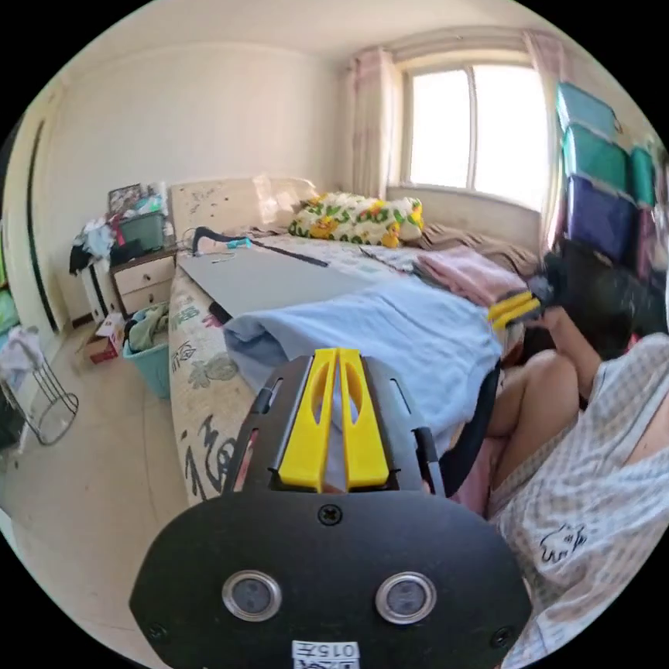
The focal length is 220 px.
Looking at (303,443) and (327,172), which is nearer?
(303,443)

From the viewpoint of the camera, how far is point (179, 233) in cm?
156.7

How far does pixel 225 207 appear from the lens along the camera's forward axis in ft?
5.73

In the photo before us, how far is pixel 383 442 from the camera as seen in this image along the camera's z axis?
0.225 feet

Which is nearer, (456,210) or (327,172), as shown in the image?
(456,210)

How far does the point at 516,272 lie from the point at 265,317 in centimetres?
149.1

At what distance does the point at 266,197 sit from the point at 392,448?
2.51 meters

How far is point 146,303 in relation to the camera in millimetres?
1298

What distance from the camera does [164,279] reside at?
4.326 ft

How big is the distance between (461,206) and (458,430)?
6.321 ft

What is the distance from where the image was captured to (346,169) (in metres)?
2.08

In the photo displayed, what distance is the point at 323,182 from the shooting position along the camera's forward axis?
227.4 centimetres

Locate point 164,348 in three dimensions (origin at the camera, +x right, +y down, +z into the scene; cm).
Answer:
(-65.0, 4.8, 67.8)

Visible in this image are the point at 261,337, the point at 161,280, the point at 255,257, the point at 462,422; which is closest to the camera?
the point at 462,422

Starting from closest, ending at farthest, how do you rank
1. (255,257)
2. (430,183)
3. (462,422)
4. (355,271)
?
(462,422) → (355,271) → (255,257) → (430,183)

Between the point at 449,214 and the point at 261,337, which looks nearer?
the point at 261,337

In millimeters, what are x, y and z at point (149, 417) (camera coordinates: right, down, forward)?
(-812, 354, 697)

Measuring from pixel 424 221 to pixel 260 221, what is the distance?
160.5cm

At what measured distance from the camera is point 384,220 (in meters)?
1.37

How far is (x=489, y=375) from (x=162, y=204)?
2259 millimetres

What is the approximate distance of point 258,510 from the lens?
0.04 m

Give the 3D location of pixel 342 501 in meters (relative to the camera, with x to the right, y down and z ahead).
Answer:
(0.002, 0.043, 0.046)

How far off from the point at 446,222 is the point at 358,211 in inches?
31.18
